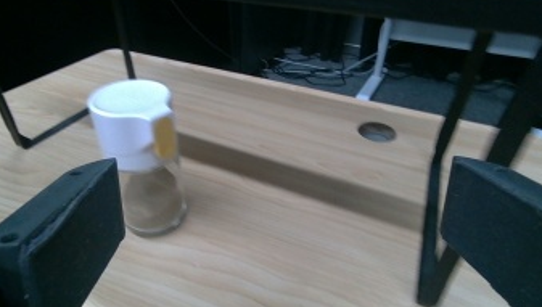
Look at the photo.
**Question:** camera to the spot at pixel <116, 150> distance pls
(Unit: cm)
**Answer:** approx. 23.9 cm

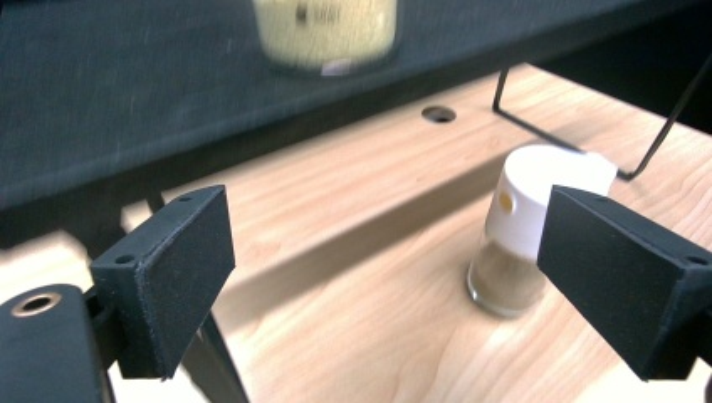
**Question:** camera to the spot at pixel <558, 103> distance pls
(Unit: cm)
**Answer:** approx. 54.7 cm

